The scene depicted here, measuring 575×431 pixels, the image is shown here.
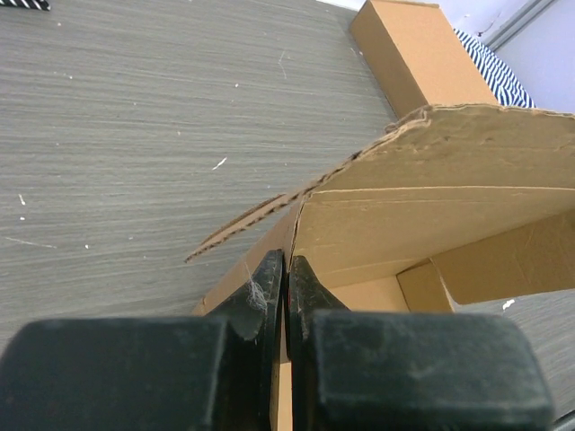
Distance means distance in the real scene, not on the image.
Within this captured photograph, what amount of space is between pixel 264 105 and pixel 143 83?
0.147 m

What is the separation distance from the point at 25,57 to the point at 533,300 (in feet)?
2.374

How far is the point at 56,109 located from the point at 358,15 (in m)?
0.480

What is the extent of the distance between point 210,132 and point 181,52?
0.119 m

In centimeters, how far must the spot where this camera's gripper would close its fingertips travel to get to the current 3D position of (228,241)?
22.2

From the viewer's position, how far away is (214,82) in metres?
0.438

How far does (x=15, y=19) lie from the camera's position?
1.189ft

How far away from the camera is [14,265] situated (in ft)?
0.921

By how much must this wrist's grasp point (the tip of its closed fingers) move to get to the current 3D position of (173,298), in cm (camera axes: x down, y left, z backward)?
(5.8, 10.2, -17.2)

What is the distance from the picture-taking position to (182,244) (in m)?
0.344

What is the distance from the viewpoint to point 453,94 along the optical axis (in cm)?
54.5

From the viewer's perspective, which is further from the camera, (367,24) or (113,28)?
(367,24)

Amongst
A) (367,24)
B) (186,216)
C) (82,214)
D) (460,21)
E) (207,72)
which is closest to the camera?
(82,214)

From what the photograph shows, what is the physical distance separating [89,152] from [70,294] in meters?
0.139

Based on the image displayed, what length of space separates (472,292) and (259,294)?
0.928 ft

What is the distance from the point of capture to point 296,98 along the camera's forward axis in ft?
1.597

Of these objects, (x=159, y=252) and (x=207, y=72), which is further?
(x=207, y=72)

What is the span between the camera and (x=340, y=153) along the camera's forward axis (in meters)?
0.481

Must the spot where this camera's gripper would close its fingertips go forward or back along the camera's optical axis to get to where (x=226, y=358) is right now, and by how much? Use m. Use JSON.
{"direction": "back", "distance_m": 0.111}

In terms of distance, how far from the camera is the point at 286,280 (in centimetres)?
11.6

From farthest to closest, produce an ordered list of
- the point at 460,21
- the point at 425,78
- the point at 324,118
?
the point at 460,21 > the point at 425,78 > the point at 324,118

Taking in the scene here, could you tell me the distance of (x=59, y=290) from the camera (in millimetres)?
287

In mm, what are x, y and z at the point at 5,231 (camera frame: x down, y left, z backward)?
(12, 233, -287)

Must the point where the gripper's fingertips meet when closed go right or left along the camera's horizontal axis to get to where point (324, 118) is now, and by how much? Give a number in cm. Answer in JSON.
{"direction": "right", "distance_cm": 5.4}

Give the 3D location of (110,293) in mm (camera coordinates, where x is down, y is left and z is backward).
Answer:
(66, 153, -302)

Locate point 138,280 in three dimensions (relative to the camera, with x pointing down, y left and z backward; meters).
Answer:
(0.057, 0.134, -0.315)
